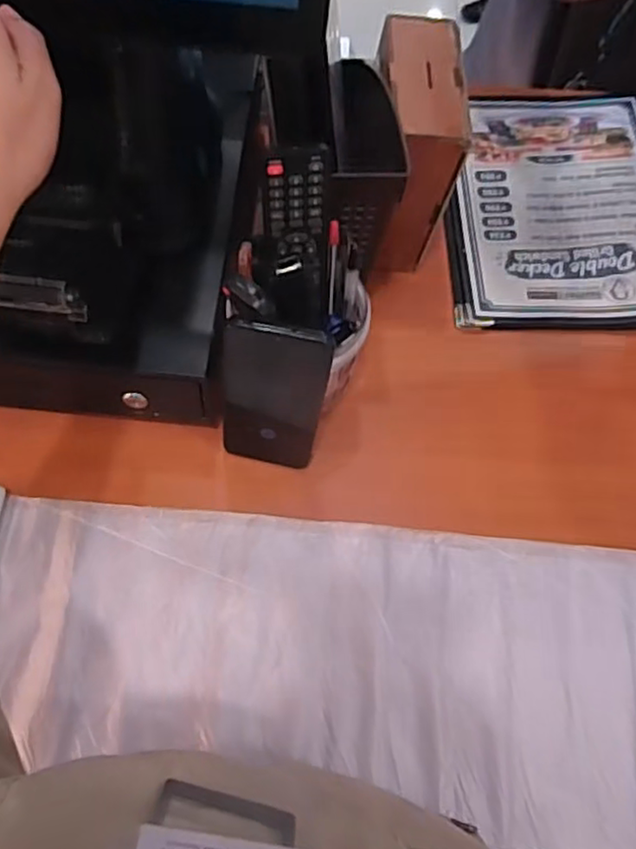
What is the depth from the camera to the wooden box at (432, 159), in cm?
59.4
